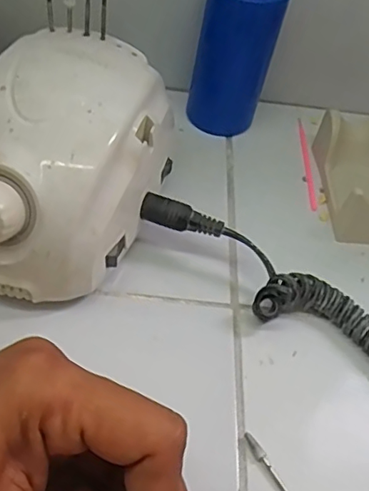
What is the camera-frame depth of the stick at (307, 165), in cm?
39.2
